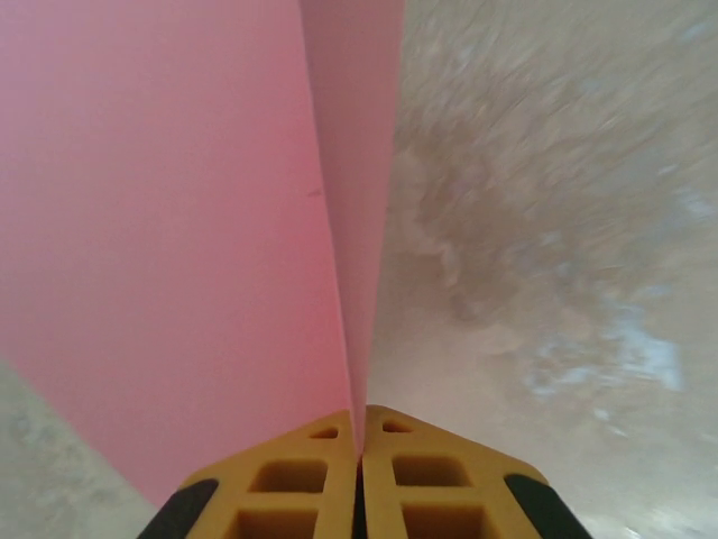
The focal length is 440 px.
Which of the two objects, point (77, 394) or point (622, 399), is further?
point (77, 394)

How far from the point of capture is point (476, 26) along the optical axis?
0.464 ft

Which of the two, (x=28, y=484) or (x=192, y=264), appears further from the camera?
(x=28, y=484)

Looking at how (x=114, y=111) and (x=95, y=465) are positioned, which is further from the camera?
(x=95, y=465)

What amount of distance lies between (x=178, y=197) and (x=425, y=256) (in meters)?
0.101

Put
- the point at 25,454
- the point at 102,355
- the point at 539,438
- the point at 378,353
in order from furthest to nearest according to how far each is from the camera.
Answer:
the point at 25,454
the point at 102,355
the point at 378,353
the point at 539,438

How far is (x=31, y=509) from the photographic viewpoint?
10.42 inches

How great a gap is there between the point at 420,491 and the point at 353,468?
0.011 m

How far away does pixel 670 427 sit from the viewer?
0.126m

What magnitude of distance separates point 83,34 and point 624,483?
0.831ft

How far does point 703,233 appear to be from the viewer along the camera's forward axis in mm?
120

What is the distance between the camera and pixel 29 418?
0.260 m

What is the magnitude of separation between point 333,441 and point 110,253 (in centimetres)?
15.9

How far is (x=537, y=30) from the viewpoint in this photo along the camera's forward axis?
0.440 feet

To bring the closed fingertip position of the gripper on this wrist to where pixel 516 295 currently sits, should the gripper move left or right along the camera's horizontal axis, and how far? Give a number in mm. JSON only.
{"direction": "right", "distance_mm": 52}

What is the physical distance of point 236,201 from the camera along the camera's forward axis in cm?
16.8

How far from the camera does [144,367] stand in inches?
7.79

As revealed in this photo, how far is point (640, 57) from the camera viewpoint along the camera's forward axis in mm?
124

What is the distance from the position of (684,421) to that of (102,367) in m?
0.231

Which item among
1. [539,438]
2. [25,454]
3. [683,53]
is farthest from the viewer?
[25,454]

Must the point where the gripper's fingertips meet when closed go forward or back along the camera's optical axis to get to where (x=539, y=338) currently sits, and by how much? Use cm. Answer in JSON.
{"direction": "forward", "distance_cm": 4.5}

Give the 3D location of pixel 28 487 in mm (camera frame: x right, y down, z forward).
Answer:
(-199, 135, 265)

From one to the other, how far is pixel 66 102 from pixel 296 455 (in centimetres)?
18.8

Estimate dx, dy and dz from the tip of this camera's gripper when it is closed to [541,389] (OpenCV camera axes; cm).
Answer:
(5.9, 0.5, 4.6)

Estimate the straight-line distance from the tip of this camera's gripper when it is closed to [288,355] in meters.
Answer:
0.082

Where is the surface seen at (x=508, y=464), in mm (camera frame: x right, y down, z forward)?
(24, 30, 66)

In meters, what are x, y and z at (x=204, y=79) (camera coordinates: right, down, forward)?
(-0.056, -0.070, 0.163)
